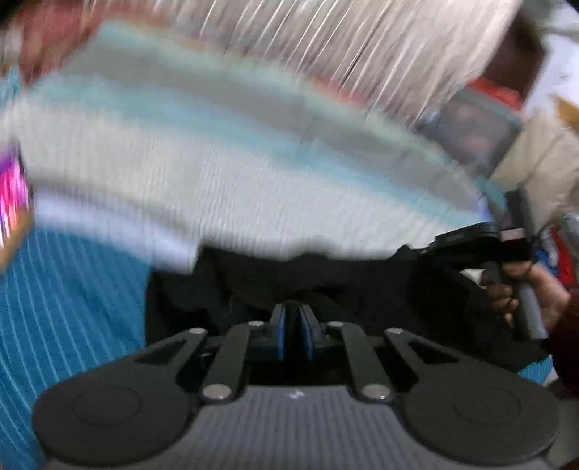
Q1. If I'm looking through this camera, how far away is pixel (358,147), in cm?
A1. It's 65.1 centimeters away.

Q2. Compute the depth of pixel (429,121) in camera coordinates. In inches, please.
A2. Pixel (429,121) sits about 47.6 inches away.

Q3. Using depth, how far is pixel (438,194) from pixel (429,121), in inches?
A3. approx 30.3 inches

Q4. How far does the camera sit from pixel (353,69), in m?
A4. Estimated at 1.090 meters.

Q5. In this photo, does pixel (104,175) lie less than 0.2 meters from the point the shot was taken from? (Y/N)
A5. N

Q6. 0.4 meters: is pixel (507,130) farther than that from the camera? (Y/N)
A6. Y

